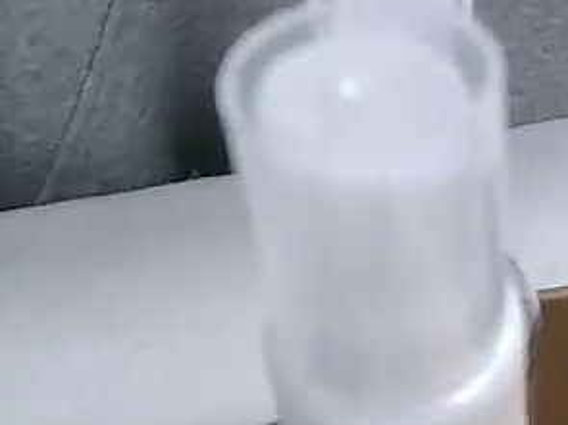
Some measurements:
How far is the spot at pixel x=201, y=249 to the spot at pixel x=87, y=50 (cm)? -> around 8.6cm
From the camera, how far is the spot at pixel x=27, y=95 (cm)? -> around 35.9cm
I want to know how far the spot at pixel x=110, y=341 is from the spot at pixel x=77, y=37. In cm, please. -> around 11.4cm
In this picture, how far from the camera is the spot at pixel x=187, y=33 (cm)? -> around 34.9cm
How far does the spot at pixel x=110, y=341 lie from the point of view of this shot (cm)? -> around 32.2cm
From the camera, how far is the spot at pixel x=70, y=383 (cm)? -> around 30.6cm
does the spot at pixel x=77, y=37 sit further than 60cm away from the lens -> no
